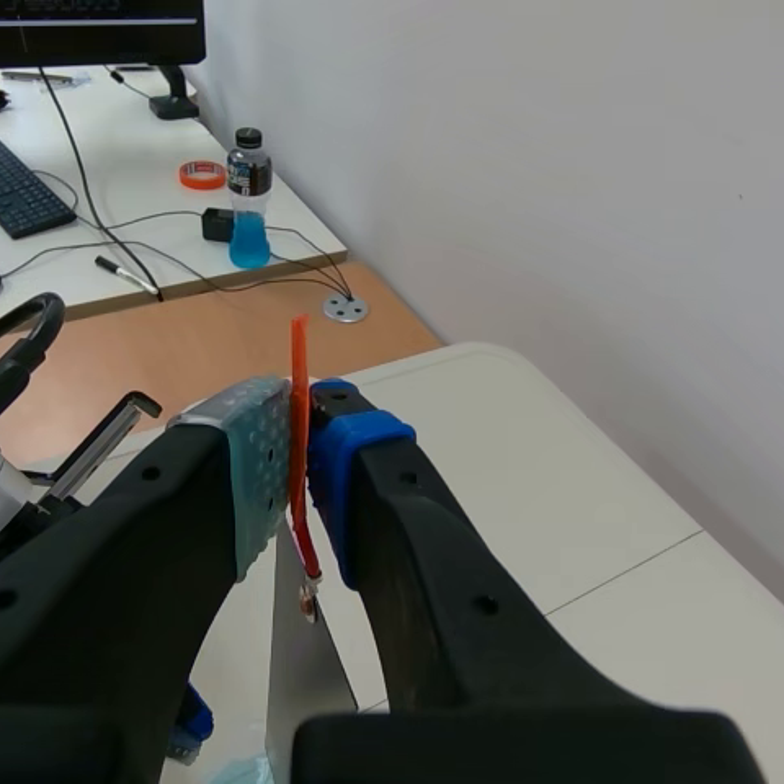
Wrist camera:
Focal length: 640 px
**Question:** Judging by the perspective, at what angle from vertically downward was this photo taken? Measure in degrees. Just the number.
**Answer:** 46

